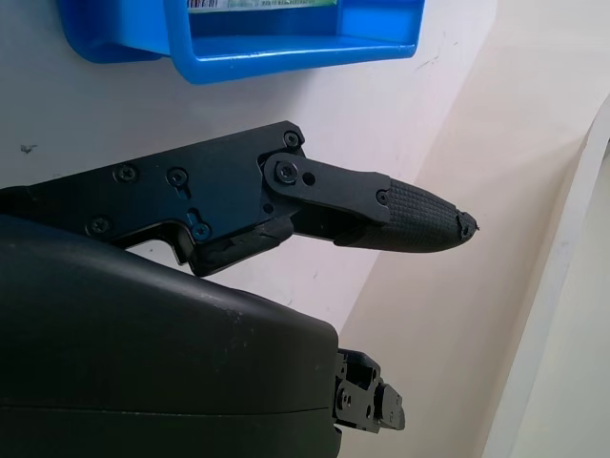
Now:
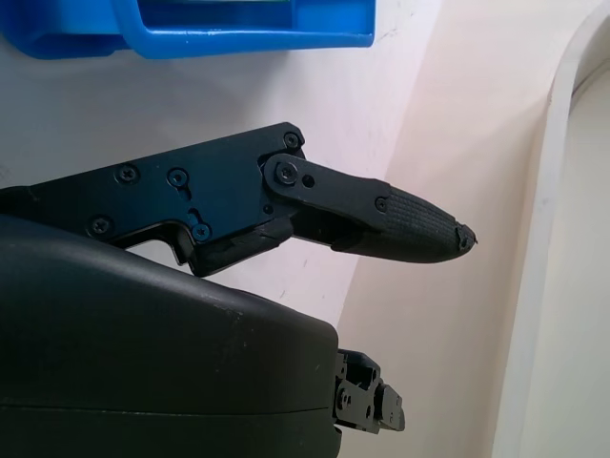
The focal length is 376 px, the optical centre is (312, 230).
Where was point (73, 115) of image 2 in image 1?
[125, 129]
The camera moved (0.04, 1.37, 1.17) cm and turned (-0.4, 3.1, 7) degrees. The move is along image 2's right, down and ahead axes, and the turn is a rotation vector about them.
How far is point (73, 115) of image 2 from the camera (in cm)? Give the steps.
Same point in image 1: (125, 129)
Lens distortion: small
With the camera's turn undone = (125, 129) rotated by (0.4, -3.1, -7) degrees = (87, 149)
Disparity in y = 149 - 115 = 34 px
Pixels from centre = 149 - 230 = -81 px
Depth = (focal length * move down - pixels from centre * move ahead) / disparity = (376 * 1.37 - (-81) * 1.17) / 34 = (515.12 - (-94.77)) / 34 = 609.89 / 34 = 17.9 cm
